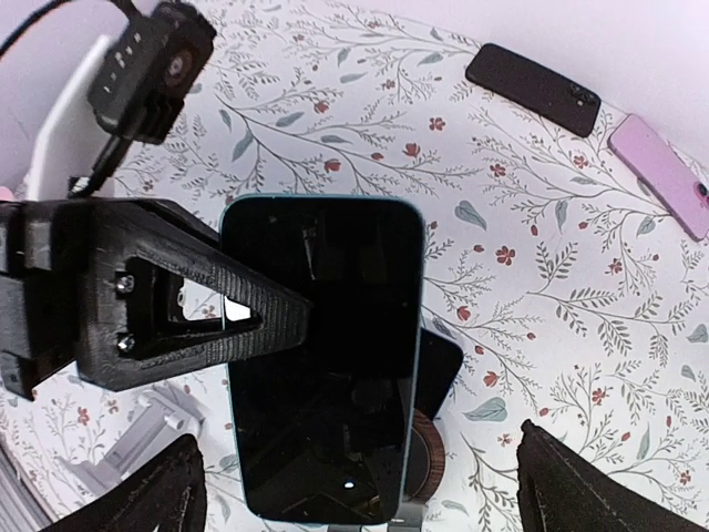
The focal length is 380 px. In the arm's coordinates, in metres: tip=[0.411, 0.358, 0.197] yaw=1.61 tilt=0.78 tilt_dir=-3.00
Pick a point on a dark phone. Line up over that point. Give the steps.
Dark phone: pixel (441, 355)
Going straight down, the gripper lands at: (371, 437)
Error right in the picture: about 0.043 m
Error up in the picture: about 0.042 m
Picture right, in the arm's axes = (cos(yaw), sin(yaw)) = (cos(1.61), sin(1.61)) = (-0.039, 0.999)
Picture up, in the arm's axes = (-sin(yaw), cos(yaw)) = (-0.999, -0.039)
Move = error right * picture right + error up * picture up = 0.043 * (-0.039, 0.999) + 0.042 * (-0.999, -0.039) = (-0.044, 0.041) m
Target = tip + move = (0.411, 0.358) + (-0.044, 0.041) = (0.367, 0.399) m
Distance to move = sqrt((-0.044)^2 + 0.041^2) = 0.060 m
Lined up before the move (within 0.02 m)? 0.060 >= 0.02, so no
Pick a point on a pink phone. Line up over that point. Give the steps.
Pink phone: pixel (638, 146)
Going straight down, the gripper lands at: (371, 437)
Error right in the picture: about 0.278 m
Error up in the picture: about 0.227 m
Picture right, in the arm's axes = (cos(yaw), sin(yaw)) = (cos(1.61), sin(1.61)) = (-0.039, 0.999)
Picture up, in the arm's axes = (-sin(yaw), cos(yaw)) = (-0.999, -0.039)
Move = error right * picture right + error up * picture up = 0.278 * (-0.039, 0.999) + 0.227 * (-0.999, -0.039) = (-0.238, 0.269) m
Target = tip + move = (0.411, 0.358) + (-0.238, 0.269) = (0.173, 0.627) m
Distance to move = sqrt((-0.238)^2 + 0.269^2) = 0.359 m
Lined up before the move (within 0.02 m)? 0.359 >= 0.02, so no
